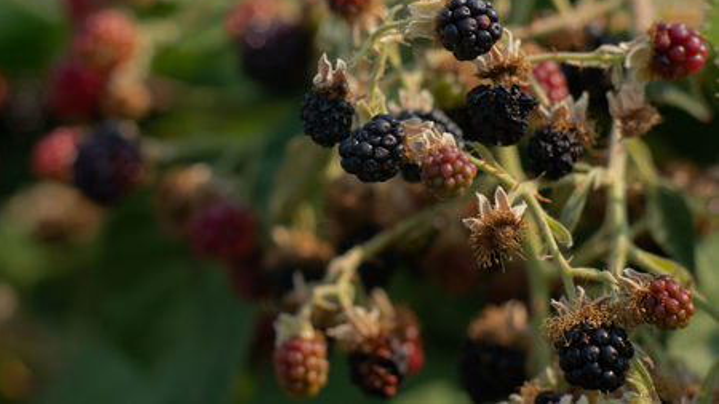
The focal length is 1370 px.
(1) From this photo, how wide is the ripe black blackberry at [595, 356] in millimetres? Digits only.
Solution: 15
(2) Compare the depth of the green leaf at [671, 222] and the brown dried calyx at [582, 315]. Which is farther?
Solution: green leaf
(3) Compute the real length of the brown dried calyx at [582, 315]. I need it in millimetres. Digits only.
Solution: 16
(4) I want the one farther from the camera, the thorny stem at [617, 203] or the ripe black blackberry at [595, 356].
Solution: thorny stem
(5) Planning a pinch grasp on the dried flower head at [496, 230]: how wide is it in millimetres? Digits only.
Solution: 12
